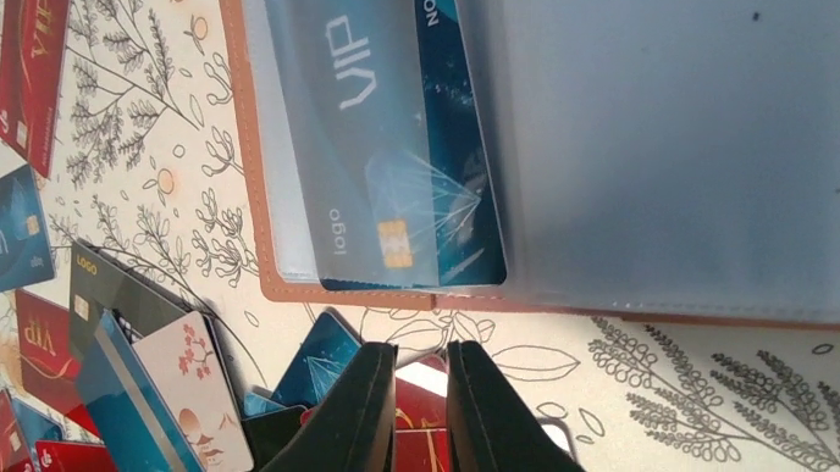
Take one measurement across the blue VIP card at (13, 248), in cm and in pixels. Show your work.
Real span: about 5.4 cm
Edges: (1, 178), (20, 287)
Apparent span = sqrt((20 - 1)^2 + (287 - 178)^2) = 111 px
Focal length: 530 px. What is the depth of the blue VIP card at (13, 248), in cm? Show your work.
Depth = focal length * real span / apparent span = 530 * 5.4 / 111 = 25.8 cm
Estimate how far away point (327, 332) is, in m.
0.148
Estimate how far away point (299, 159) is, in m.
0.134
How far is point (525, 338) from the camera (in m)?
0.118
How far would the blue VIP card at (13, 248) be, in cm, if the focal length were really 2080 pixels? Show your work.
Depth = focal length * real span / apparent span = 2080 * 5.4 / 111 = 101.2 cm
